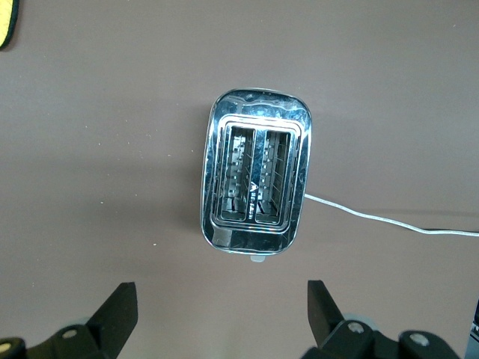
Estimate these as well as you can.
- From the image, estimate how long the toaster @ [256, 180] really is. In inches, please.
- 9.6 inches.
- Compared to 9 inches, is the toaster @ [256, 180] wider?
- No.
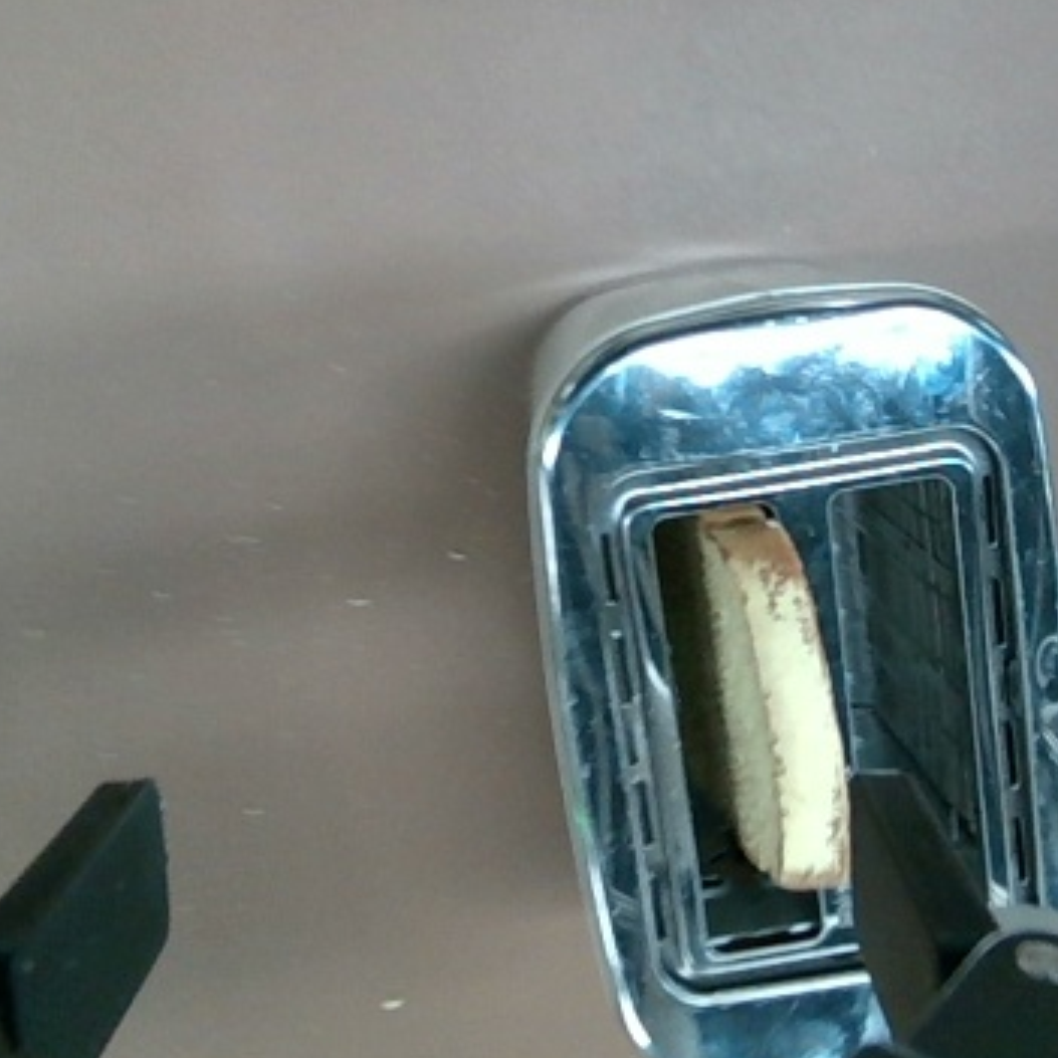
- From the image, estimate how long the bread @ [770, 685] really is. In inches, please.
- 4.4 inches.
